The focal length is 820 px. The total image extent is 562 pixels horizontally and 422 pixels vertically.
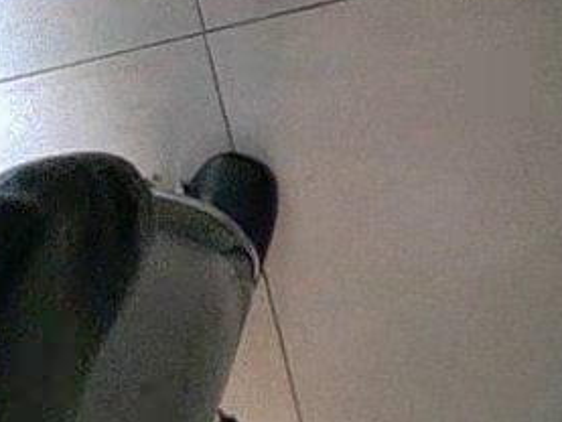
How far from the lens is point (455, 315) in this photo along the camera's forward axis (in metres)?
0.62

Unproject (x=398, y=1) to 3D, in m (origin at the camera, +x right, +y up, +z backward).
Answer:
(0.087, 0.154, -0.589)

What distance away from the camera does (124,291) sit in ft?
0.34

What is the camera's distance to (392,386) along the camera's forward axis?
0.63 metres

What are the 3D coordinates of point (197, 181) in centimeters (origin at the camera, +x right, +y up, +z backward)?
(-6.0, 2.2, -60.4)

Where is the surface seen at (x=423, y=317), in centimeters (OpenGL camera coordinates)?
(10.7, -7.9, -62.0)

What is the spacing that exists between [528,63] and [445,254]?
155mm

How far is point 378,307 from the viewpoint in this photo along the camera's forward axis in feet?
2.04

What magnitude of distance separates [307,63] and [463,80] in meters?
0.12

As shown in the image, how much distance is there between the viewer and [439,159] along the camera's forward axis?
0.60 m

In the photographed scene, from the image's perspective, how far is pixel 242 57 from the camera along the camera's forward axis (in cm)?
60.0

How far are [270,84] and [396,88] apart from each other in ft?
0.30

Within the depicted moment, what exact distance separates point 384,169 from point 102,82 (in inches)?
8.54

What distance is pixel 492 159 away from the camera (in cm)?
60.2

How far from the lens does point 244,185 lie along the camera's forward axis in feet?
1.93

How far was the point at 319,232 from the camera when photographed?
0.61 m

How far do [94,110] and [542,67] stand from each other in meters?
0.33

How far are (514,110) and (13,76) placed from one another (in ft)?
1.21
